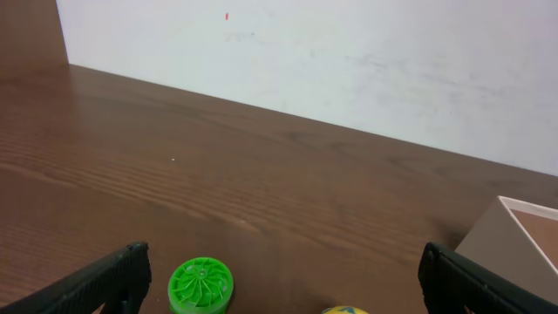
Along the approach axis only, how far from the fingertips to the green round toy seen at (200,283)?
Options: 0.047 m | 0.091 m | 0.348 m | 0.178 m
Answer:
0.091 m
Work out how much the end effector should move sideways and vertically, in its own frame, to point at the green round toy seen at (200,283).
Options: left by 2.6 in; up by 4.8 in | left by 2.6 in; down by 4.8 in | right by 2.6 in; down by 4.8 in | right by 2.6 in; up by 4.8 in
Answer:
left by 2.6 in; down by 4.8 in
